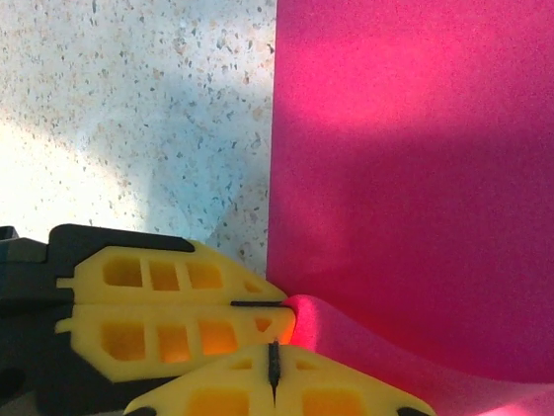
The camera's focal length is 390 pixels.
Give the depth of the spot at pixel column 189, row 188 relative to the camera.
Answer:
5.9 inches
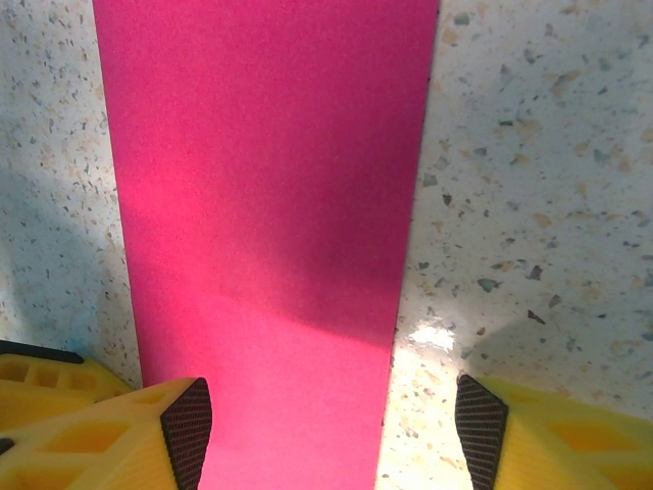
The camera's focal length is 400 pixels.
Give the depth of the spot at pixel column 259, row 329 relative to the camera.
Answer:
4.8 inches
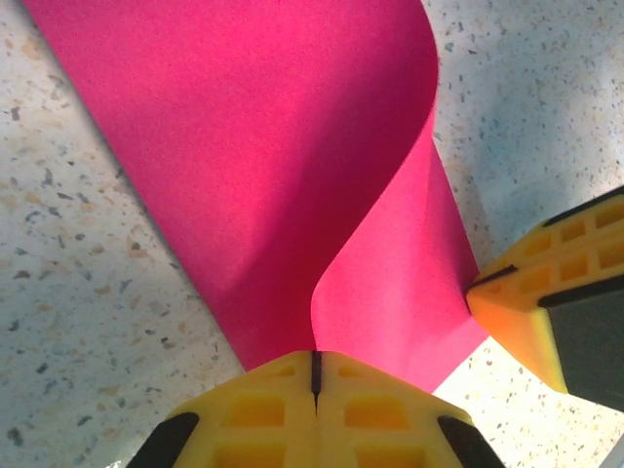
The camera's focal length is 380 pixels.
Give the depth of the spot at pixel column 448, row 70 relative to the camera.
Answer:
5.4 inches
